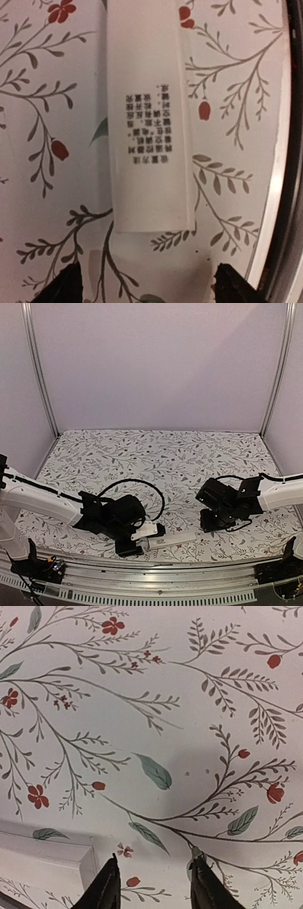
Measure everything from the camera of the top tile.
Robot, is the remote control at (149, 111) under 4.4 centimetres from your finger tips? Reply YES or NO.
NO
